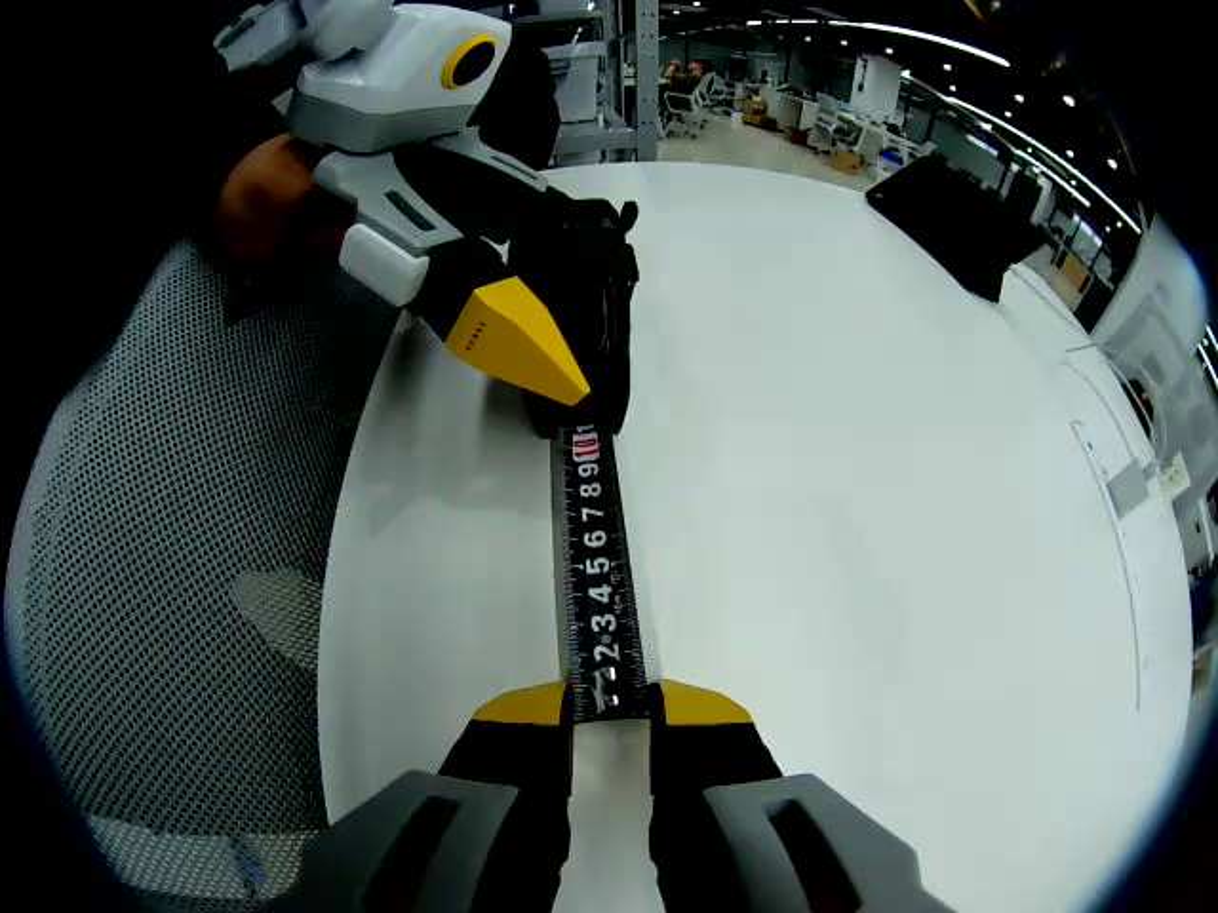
Input: Estimate the distance between the camera and the black tape measure.
Output: 4.3 in
Input: Quick check: width of the black tape measure?
Output: 1.0 in
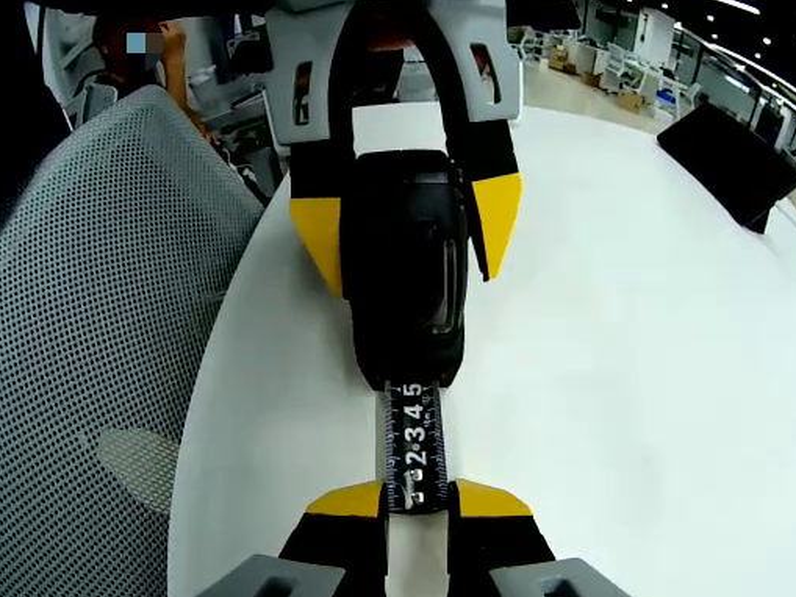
Input: Estimate the distance between the camera and the tape measure.
Output: 5.0 in
Input: Quick check: width of the tape measure?
Output: 0.9 in
